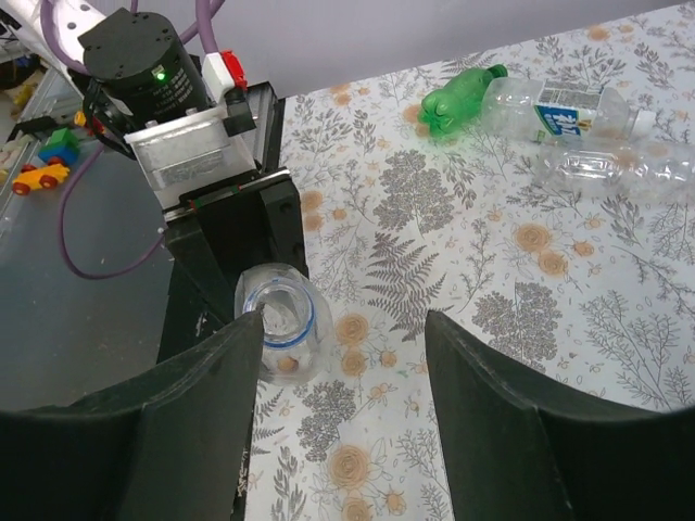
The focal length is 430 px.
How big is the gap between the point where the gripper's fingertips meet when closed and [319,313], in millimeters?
56

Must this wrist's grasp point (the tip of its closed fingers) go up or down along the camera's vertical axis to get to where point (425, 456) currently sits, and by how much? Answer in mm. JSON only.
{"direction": "down", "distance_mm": 165}

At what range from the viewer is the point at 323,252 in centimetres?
56.7

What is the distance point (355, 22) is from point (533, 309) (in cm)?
55.0

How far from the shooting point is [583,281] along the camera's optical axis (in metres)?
0.457

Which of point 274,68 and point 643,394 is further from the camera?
point 274,68

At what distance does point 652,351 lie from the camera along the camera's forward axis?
405 millimetres

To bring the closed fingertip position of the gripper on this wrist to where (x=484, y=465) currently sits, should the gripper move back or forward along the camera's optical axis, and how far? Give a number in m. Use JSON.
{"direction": "back", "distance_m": 0.064}

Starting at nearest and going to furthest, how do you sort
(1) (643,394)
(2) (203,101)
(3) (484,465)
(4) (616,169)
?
(3) (484,465), (2) (203,101), (1) (643,394), (4) (616,169)

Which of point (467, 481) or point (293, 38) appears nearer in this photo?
point (467, 481)

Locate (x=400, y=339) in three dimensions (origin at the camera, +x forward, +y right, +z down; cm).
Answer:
(47.7, 5.8, 8.2)

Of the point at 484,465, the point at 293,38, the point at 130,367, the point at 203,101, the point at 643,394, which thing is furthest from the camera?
the point at 293,38

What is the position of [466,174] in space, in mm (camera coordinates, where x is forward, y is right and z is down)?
(573, 159, -122)

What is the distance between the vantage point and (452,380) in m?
0.110

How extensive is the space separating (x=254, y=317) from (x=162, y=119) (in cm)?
18.6

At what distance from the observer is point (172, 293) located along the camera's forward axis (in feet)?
1.958

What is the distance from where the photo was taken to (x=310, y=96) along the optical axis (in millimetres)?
753

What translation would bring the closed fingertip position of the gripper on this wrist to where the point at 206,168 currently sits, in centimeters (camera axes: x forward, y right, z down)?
(5.4, -6.6, -6.5)

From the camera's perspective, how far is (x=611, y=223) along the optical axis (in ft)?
1.584

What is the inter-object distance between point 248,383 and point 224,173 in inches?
6.24

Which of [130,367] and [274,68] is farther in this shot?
[274,68]

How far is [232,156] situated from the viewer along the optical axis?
0.243 meters

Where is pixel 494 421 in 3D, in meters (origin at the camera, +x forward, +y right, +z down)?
(0.079, 0.027, 0.029)

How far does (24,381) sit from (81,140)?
51.8 centimetres

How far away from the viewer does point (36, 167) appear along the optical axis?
2.735ft

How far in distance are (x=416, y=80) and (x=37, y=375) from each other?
0.719m

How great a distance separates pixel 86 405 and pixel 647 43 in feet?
2.627
